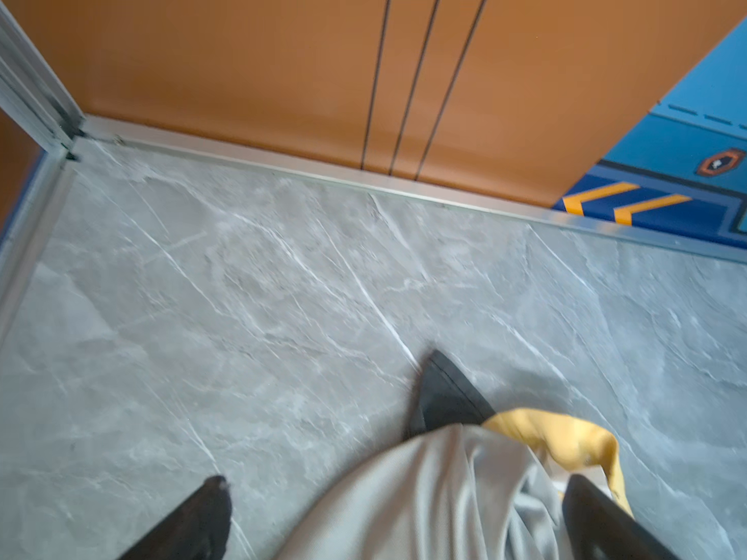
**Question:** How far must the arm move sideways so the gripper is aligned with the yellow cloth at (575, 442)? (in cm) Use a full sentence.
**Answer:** The left/right displacement of the yellow cloth at (575, 442) relative to the tool tip is 16.9 cm right.

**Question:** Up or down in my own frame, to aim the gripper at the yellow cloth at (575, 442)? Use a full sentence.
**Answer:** In the gripper's own frame, pointing straight at the yellow cloth at (575, 442) requires the gripper to move down.

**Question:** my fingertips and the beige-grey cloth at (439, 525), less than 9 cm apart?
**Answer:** No

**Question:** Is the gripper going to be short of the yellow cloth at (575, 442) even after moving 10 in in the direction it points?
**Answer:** No

